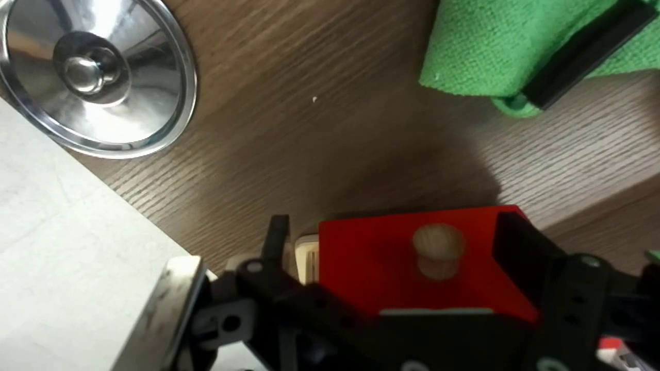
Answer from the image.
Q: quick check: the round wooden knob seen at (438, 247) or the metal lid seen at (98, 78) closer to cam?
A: The round wooden knob
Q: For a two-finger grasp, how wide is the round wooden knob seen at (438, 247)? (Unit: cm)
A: Approximately 2.2 cm
